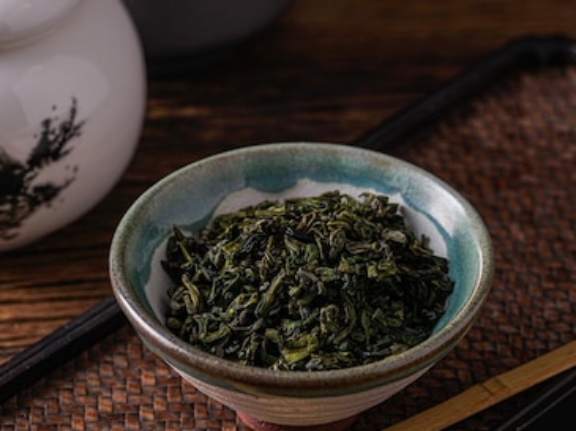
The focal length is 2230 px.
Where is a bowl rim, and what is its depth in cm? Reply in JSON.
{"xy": [295, 381], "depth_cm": 50.8}
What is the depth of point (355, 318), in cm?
53.9
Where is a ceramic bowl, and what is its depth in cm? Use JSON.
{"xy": [284, 180], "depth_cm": 58.8}
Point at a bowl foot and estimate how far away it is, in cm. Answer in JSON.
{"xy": [295, 430], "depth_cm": 54.8}
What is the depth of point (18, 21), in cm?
57.6
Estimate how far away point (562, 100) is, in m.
0.69
